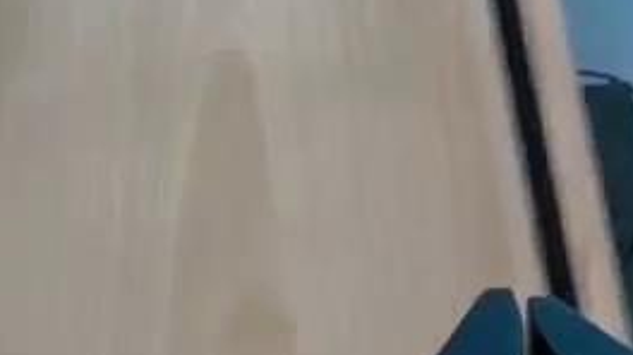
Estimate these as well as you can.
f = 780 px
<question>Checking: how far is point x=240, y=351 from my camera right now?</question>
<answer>0.279 m.</answer>
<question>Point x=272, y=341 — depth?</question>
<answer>0.280 m.</answer>
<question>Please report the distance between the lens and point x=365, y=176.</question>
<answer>0.297 m.</answer>
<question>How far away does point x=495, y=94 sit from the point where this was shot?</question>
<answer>0.306 m.</answer>
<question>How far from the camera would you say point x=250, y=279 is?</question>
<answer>0.286 m.</answer>
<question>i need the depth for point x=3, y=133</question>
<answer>0.300 m.</answer>
